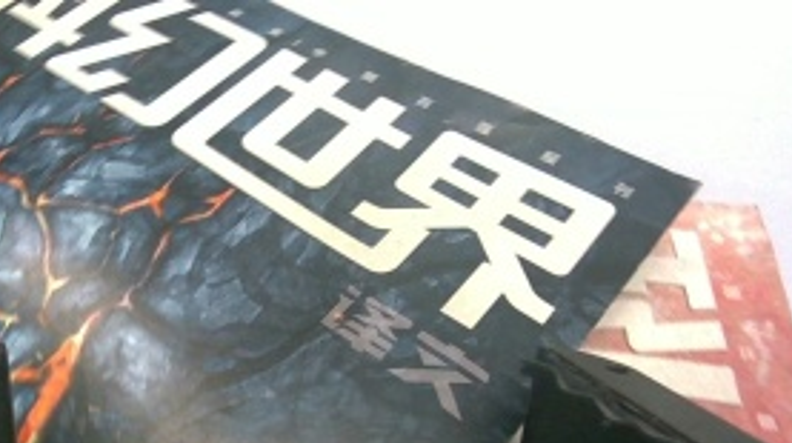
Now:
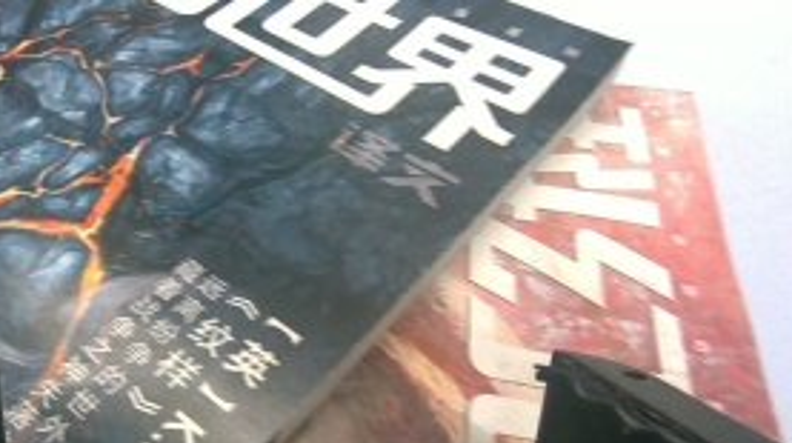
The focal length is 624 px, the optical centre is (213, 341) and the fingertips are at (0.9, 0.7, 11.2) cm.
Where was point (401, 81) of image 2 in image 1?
[412, 225]
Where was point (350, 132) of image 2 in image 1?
[348, 301]
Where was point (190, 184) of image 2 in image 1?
[146, 381]
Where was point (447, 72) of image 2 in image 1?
[469, 213]
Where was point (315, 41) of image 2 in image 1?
[306, 166]
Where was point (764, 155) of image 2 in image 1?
out of view
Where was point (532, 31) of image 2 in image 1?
[574, 158]
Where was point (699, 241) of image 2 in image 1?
[791, 422]
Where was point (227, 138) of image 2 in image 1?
[195, 311]
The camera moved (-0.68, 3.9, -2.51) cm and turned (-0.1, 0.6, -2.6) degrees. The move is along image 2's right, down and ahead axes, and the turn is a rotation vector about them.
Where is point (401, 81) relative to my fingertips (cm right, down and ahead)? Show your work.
Same point in image 1: (412, 225)
Lens distortion: small
With the camera's turn undone = (412, 225) rotated by (0.1, -0.6, 2.6) degrees = (410, 233)
Parallax in y = 233 - 81 = 152 px
Pixels from centre = 233 - 341 = -108 px
Depth = (focal length * move down - pixels from centre * move ahead) / parallax = (624 * 3.9 - (-108) * (-2.51)) / 152 = (2433.6 - 271.08) / 152 = 2162.52 / 152 = 14.2 cm
Right of the camera = (x - centre x) * depth / focal length = (401 - 213) * 14.2 / 624 = 4.3 cm
Down from the camera = (y - centre y) * depth / focal length = (81 - 341) * 14.2 / 624 = -5.9 cm
Offset = (right, down, depth) - fingertips = (4.3, -5.9, 14.2) - (0.9, 0.7, 11.2) = (3.4, -6.6, 3.0) cm
Would the fingertips close on that exact spot? no
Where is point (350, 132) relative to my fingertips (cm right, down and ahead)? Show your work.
Same point in image 1: (348, 301)
Lens distortion: small
With the camera's turn undone = (348, 301) rotated by (0.1, -0.6, 2.6) degrees = (343, 306)
Parallax in y = 306 - 132 = 174 px
Pixels from centre = 306 - 341 = -35 px
Depth = (focal length * move down - pixels from centre * move ahead) / parallax = (624 * 3.9 - (-35) * (-2.51)) / 174 = (2433.6 - 87.85) / 174 = 2345.75 / 174 = 13.5 cm
Right of the camera = (x - centre x) * depth / focal length = (350 - 213) * 13.5 / 624 = 3.0 cm
Down from the camera = (y - centre y) * depth / focal length = (132 - 341) * 13.5 / 624 = -4.5 cm
Offset = (right, down, depth) - fingertips = (3.0, -4.5, 13.5) - (0.9, 0.7, 11.2) = (2.1, -5.2, 2.3) cm
Would the fingertips close on that exact spot? no
